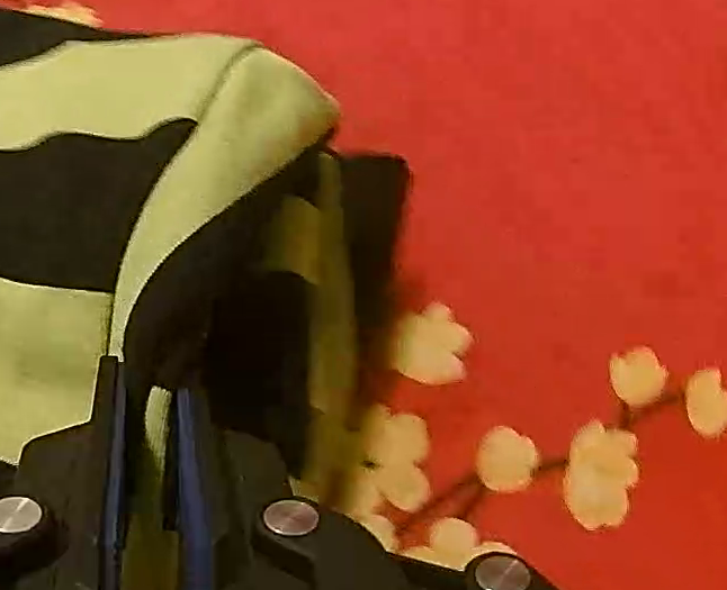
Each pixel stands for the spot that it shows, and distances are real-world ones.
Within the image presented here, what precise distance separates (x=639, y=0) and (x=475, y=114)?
81 millimetres

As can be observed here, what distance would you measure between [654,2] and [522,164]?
0.088 metres

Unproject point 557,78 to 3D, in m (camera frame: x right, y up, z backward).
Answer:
(0.066, 0.066, -0.210)

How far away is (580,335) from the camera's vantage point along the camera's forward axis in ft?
0.569

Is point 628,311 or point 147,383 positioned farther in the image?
point 628,311

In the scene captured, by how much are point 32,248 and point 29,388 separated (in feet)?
0.106

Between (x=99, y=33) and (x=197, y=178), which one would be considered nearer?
(x=197, y=178)

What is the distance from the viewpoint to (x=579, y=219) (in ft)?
0.617

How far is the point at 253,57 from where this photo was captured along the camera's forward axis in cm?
15.0

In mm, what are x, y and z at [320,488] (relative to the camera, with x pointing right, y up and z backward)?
(-8, -43, -152)

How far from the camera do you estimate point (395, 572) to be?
2.96 inches

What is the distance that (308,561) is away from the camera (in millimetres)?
76

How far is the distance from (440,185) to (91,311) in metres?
0.112

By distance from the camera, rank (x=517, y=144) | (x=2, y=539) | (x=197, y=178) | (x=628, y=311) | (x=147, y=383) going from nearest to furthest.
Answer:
(x=2, y=539) < (x=147, y=383) < (x=197, y=178) < (x=628, y=311) < (x=517, y=144)

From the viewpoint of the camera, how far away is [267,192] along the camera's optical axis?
0.443 feet

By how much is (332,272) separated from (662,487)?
99mm

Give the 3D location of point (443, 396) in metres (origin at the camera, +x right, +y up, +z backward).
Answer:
(0.021, -0.025, -0.173)

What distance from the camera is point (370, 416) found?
174 millimetres

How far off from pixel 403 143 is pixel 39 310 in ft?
0.409

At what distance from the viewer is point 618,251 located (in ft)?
0.596

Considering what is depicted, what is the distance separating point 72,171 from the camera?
0.475 feet

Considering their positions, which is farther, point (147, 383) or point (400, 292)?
point (400, 292)

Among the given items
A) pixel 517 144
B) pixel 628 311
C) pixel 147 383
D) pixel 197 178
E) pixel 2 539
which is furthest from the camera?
pixel 517 144
